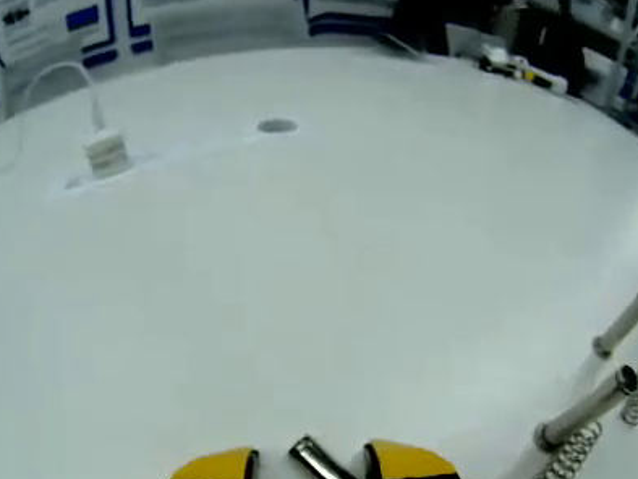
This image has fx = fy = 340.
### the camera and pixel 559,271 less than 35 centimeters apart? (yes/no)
Yes.

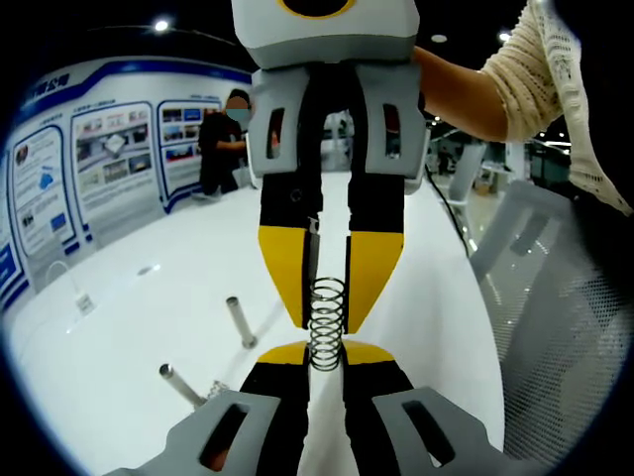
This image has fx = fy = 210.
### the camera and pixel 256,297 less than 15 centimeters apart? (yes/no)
No.

